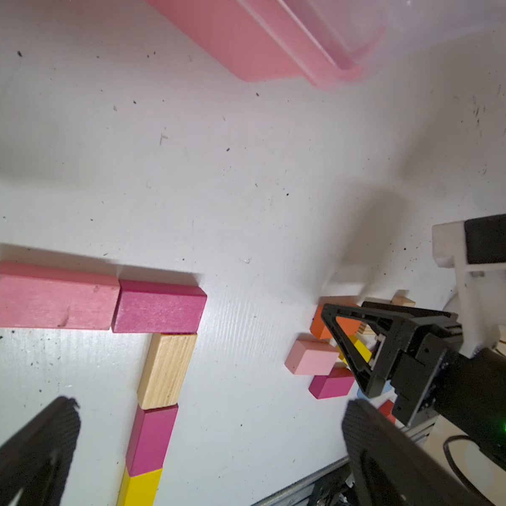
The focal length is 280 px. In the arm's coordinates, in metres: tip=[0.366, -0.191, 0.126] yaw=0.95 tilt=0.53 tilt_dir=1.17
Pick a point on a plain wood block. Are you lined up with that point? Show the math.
Plain wood block: pixel (162, 375)
Going straight down, the gripper lands at: (135, 290)
Offset right in the image ≈ 0.014 m
Offset up in the image ≈ -0.069 m
Image right, in the arm's axes = (cos(yaw), sin(yaw)) = (cos(0.95), sin(0.95)) = (0.582, 0.813)
Image up, in the arm's axes = (-sin(yaw), cos(yaw)) = (-0.813, 0.582)
Move = offset right × image right + offset up × image up = 0.014 × (0.582, 0.813) + (-0.069) × (-0.813, 0.582) = (0.064, -0.029) m
New position = tip + move = (0.366, -0.191) + (0.064, -0.029) = (0.430, -0.220) m
Length of the move = √(0.064² + (-0.029)²) = 0.070 m
Lined up (within 0.02 m)? 0.070 ≥ 0.02, so no
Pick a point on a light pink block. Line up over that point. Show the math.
Light pink block: pixel (313, 355)
Going straight down, the gripper lands at: (135, 290)
Offset right in the image ≈ 0.170 m
Offset up in the image ≈ -0.112 m
Image right, in the arm's axes = (cos(yaw), sin(yaw)) = (cos(0.95), sin(0.95)) = (0.582, 0.813)
Image up, in the arm's axes = (-sin(yaw), cos(yaw)) = (-0.813, 0.582)
Move = offset right × image right + offset up × image up = 0.170 × (0.582, 0.813) + (-0.112) × (-0.813, 0.582) = (0.190, 0.073) m
New position = tip + move = (0.366, -0.191) + (0.190, 0.073) = (0.556, -0.118) m
Length of the move = √(0.190² + 0.073²) = 0.204 m
Lined up before the move (within 0.02 m)? 0.204 ≥ 0.02, so no
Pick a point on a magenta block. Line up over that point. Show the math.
Magenta block: pixel (153, 424)
Going straight down, the gripper lands at: (135, 290)
Offset right in the image ≈ 0.004 m
Offset up in the image ≈ -0.111 m
Image right, in the arm's axes = (cos(yaw), sin(yaw)) = (cos(0.95), sin(0.95)) = (0.582, 0.813)
Image up, in the arm's axes = (-sin(yaw), cos(yaw)) = (-0.813, 0.582)
Move = offset right × image right + offset up × image up = 0.004 × (0.582, 0.813) + (-0.111) × (-0.813, 0.582) = (0.093, -0.061) m
New position = tip + move = (0.366, -0.191) + (0.093, -0.061) = (0.459, -0.252) m
Length of the move = √(0.093² + (-0.061)²) = 0.111 m
Lined up before the move (within 0.02 m)? 0.111 ≥ 0.02, so no
